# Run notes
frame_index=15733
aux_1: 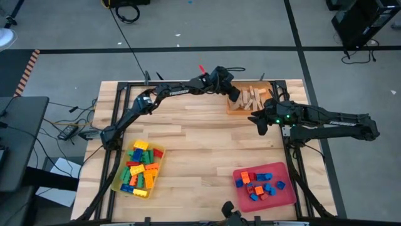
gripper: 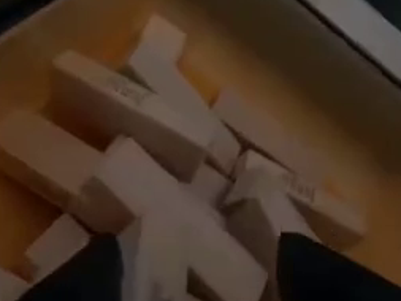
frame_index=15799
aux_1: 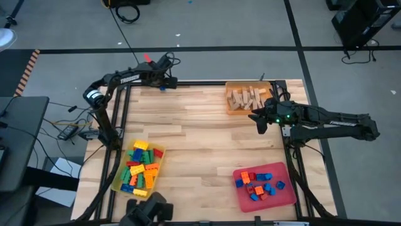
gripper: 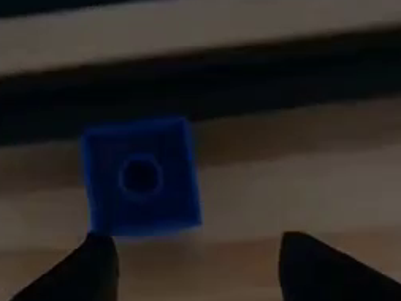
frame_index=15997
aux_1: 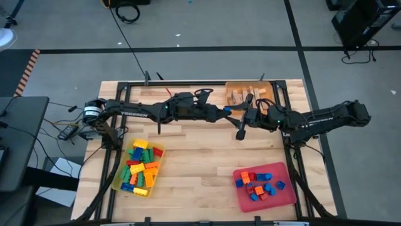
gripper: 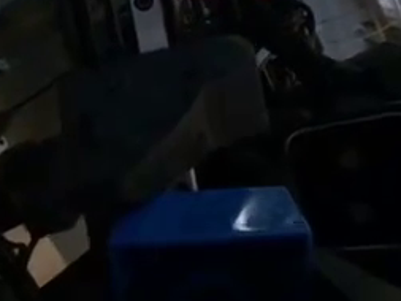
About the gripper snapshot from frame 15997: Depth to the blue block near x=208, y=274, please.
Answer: 0.085 m
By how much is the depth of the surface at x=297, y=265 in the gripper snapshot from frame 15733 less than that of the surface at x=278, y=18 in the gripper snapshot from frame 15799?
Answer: 0.081 m
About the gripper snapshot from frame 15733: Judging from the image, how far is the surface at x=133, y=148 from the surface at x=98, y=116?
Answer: 0.039 m
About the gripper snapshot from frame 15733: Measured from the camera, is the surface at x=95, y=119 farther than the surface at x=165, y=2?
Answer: No
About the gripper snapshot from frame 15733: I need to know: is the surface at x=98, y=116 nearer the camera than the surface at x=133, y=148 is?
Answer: No
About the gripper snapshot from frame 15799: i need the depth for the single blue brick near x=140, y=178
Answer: 0.150 m
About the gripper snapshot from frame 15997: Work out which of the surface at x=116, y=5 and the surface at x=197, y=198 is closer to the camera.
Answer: The surface at x=197, y=198
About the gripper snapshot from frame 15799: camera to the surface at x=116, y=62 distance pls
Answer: 0.153 m
